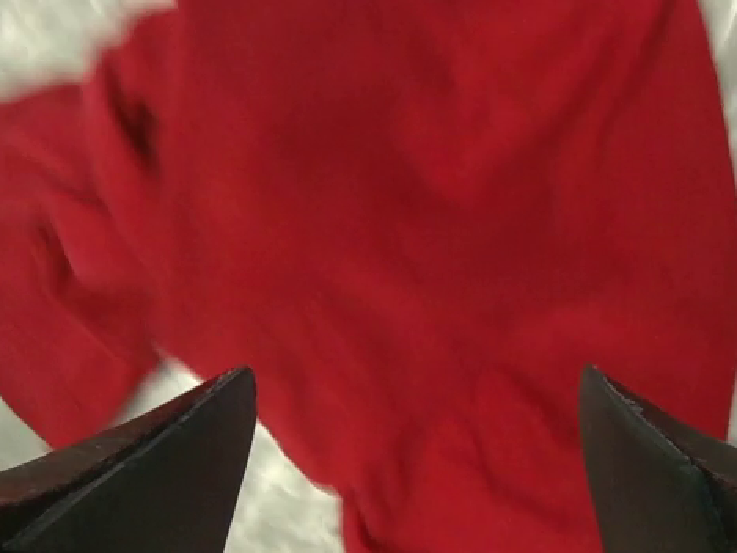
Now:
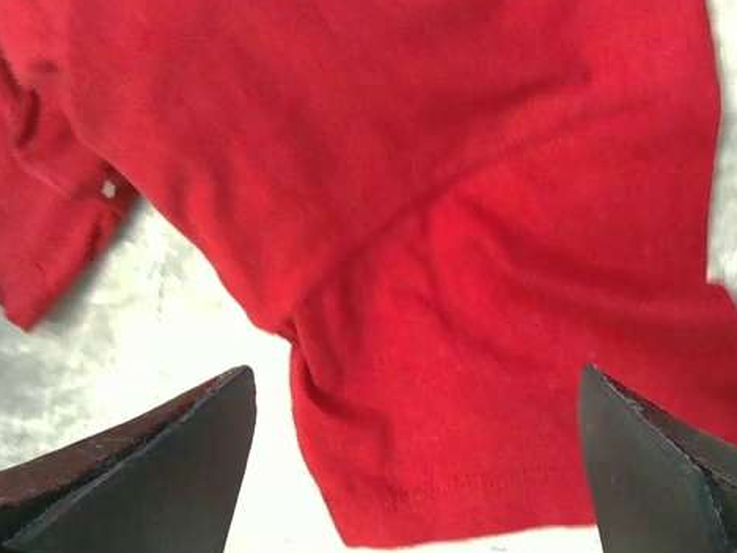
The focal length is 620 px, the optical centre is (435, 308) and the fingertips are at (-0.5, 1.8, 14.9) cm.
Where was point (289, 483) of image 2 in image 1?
out of view
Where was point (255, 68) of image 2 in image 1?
[336, 297]
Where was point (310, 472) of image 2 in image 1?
out of view
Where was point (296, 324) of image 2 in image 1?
[355, 490]
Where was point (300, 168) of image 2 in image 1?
[366, 368]
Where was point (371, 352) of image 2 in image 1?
[422, 507]
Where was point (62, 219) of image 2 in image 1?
[103, 365]
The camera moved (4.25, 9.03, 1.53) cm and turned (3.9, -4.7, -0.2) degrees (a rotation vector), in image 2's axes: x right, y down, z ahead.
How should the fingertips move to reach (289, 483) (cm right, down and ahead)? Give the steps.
In image 1: out of view, so can't triangulate
Depth by eye: about 28.2 cm
Right of the camera = (x - centre x) * depth / focal length = (289 - 435) * 28.2 / 620 = -6.6 cm
Down from the camera = (y - centre y) * depth / focal length = (483 - 308) * 28.2 / 620 = 8.0 cm
From the fingertips = (right, down, depth) - fingertips = (-6.6, 8.0, 28.2) - (-0.5, 1.8, 14.9) = (-6.1, 6.2, 13.3) cm
Is that point where the fingertips would close? no
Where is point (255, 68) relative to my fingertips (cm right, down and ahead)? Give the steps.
In image 1: (336, 297)
Lens distortion: small
Without the rotation = (336, 297) rotated by (-3.9, 4.7, 0.2) degrees = (388, 339)
Shift in y = 339 - 68 = 271 px
Pixels from centre = 339 - 308 = 31 px
Depth = (focal length * move down - pixels from centre * move ahead) / shift = (620 * 9.03 - 31 * 1.53) / 271 = (5598.6 - 47.43) / 271 = 5551.17 / 271 = 20.5 cm
Right of the camera = (x - centre x) * depth / focal length = (255 - 435) * 20.5 / 620 = -6.0 cm
Down from the camera = (y - centre y) * depth / focal length = (68 - 308) * 20.5 / 620 = -7.9 cm
From the fingertips = (right, down, depth) - fingertips = (-6.0, -7.9, 20.5) - (-0.5, 1.8, 14.9) = (-5.5, -9.7, 5.6) cm
Is that point where the fingertips would close? no
